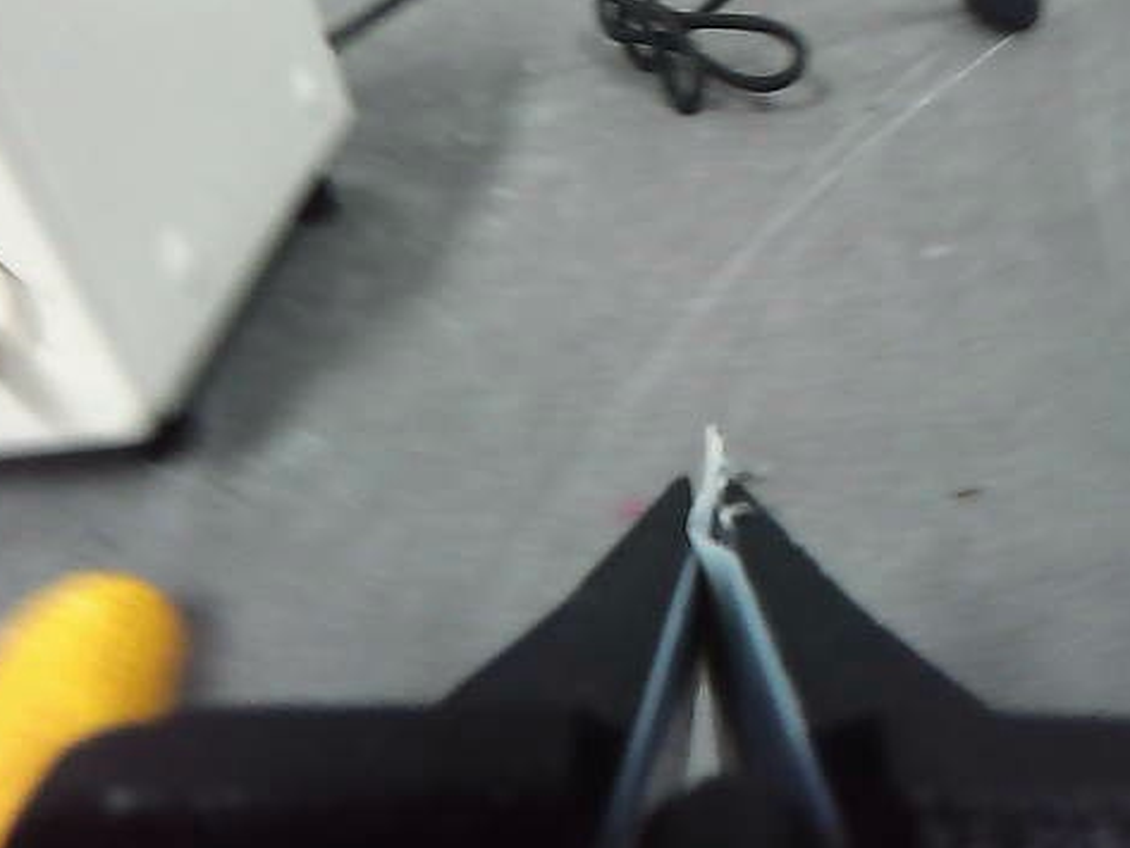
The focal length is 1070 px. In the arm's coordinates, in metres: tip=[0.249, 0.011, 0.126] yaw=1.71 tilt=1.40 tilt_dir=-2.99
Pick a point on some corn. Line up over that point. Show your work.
Corn: pixel (46, 705)
Spot straight below the gripper: below the picture
Offset right in the picture ≈ -0.152 m
Offset up in the picture ≈ 0.054 m
Picture right, in the arm's axes = (cos(yaw), sin(yaw)) = (cos(1.71), sin(1.71)) = (-0.139, 0.990)
Picture up, in the arm's axes = (-sin(yaw), cos(yaw)) = (-0.990, -0.139)
Move = offset right * picture right + offset up * picture up = -0.152 * (-0.139, 0.990) + 0.054 * (-0.990, -0.139) = (-0.032, -0.158) m
New position = tip + move = (0.249, 0.011) + (-0.032, -0.158) = (0.217, -0.147) m
Distance to move = sqrt((-0.032)^2 + (-0.158)^2) = 0.161 m
Lined up before the move (within 0.02 m)? 0.161 >= 0.02, so no
